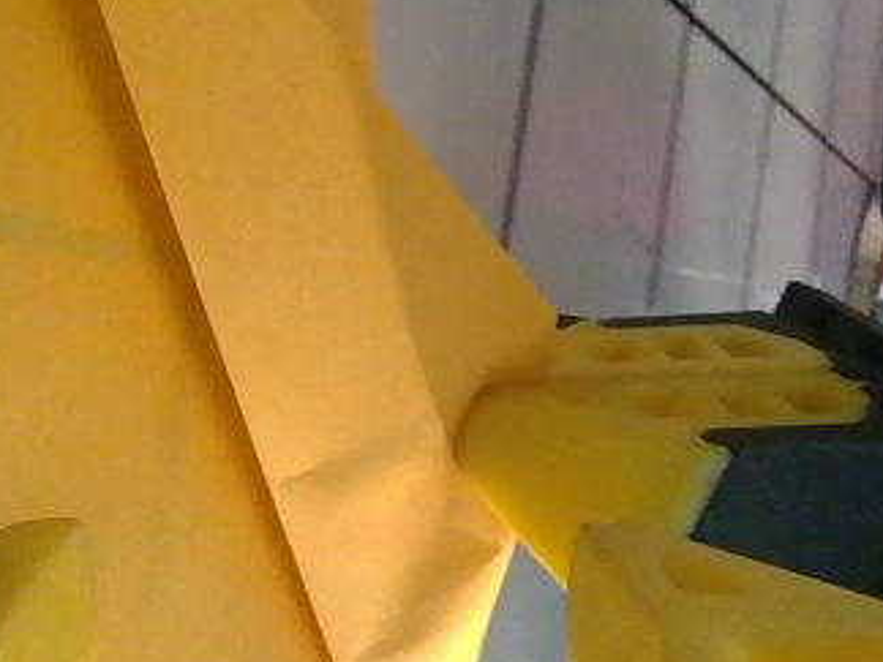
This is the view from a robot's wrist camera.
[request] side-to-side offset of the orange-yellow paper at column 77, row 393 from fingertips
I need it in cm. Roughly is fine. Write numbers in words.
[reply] left: three centimetres
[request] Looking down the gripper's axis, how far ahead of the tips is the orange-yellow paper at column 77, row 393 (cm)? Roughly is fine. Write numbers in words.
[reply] five centimetres
